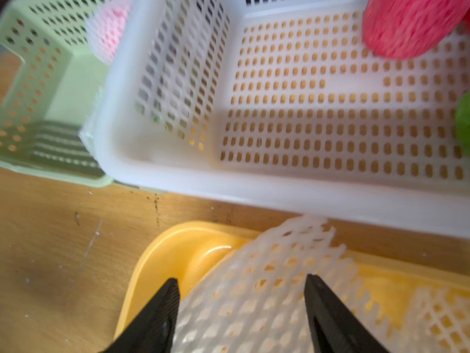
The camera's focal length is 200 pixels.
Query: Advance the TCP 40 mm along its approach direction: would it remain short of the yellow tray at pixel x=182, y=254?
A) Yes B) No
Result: A
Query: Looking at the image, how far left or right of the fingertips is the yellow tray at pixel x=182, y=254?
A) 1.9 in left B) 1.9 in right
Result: A
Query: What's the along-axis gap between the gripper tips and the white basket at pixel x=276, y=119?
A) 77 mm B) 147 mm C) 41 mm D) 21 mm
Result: B
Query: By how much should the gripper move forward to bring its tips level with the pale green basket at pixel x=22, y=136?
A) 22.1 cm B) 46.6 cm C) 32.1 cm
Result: A
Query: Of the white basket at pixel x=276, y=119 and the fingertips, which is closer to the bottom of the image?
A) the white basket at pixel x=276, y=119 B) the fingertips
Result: B
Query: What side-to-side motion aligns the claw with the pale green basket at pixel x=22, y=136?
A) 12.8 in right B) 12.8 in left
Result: B
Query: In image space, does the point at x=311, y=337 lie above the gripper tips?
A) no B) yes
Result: A
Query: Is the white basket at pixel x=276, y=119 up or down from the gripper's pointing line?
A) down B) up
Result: B
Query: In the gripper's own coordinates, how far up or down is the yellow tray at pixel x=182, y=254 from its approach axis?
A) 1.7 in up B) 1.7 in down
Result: B
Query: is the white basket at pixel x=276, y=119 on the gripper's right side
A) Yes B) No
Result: A
